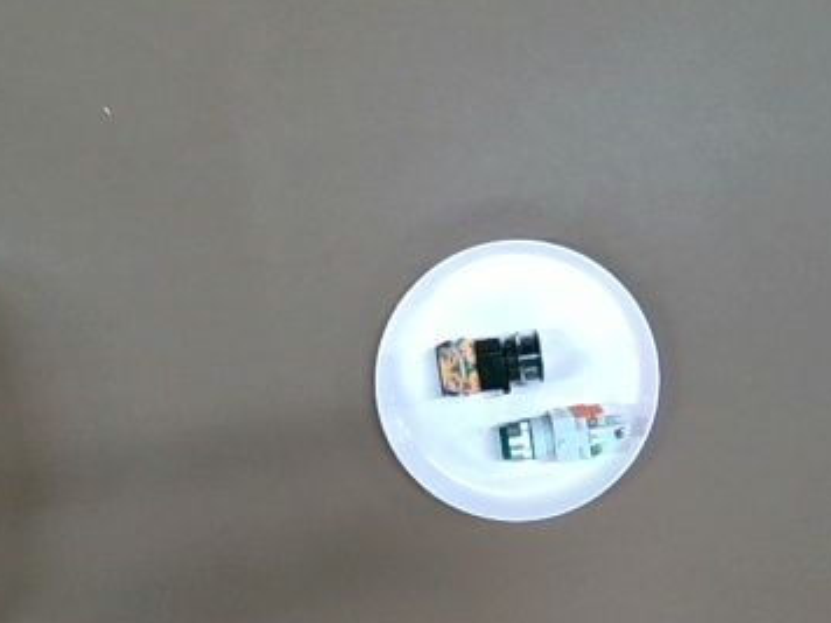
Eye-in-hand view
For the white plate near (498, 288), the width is seven inches.
